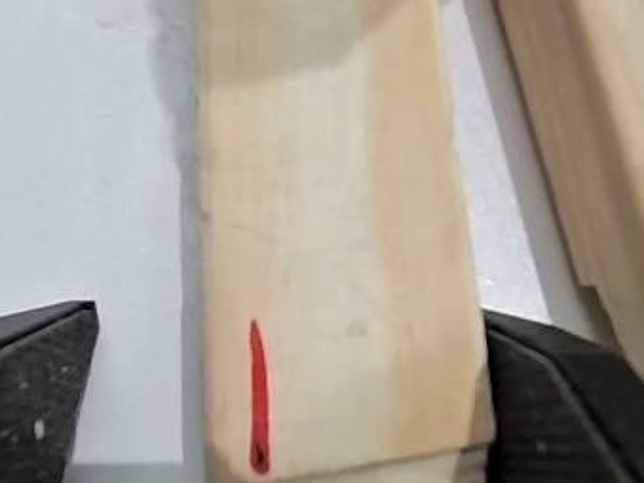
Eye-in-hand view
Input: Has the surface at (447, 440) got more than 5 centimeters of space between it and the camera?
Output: yes
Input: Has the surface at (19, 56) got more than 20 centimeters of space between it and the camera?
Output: no
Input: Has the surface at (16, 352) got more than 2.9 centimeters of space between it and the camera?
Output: yes
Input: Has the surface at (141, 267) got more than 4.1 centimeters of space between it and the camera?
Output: yes
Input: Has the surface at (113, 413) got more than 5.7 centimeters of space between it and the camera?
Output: yes
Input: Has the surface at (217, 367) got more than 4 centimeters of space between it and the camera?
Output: yes
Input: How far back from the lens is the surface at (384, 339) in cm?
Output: 8.2 centimeters
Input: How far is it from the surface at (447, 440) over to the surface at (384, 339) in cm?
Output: 1.6 centimeters
